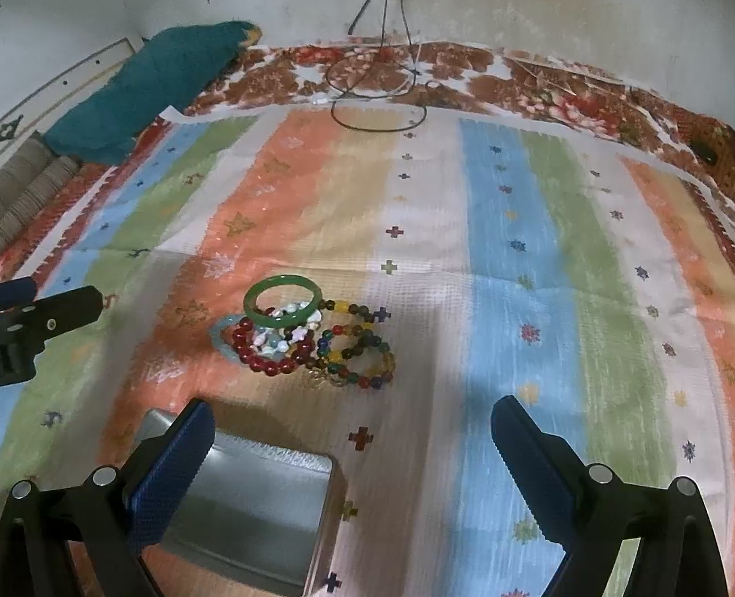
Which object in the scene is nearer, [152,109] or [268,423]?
[268,423]

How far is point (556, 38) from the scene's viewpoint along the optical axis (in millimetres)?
627

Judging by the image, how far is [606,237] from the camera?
0.378m

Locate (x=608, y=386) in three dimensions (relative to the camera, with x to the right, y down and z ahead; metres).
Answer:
(0.223, 0.079, 0.259)

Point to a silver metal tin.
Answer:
(252, 511)

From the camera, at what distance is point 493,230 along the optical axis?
1.250 ft

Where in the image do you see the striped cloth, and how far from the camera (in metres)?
[530,278], 0.335 metres

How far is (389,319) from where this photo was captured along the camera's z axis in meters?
0.315

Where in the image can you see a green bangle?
[284, 298]

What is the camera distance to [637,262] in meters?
0.352

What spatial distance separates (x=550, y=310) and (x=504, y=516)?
197 mm

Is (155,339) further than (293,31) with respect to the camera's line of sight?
No

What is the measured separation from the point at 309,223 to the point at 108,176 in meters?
0.495

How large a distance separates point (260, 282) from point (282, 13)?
0.903 m

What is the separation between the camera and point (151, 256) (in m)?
0.377

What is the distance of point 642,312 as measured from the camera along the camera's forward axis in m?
0.307

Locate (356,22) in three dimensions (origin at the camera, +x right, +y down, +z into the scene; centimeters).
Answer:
(-2.3, -75.7, 73.6)

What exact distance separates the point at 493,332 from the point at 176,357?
0.291 meters

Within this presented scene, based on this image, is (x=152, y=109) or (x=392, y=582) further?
(x=152, y=109)

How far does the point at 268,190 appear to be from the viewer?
0.442 m
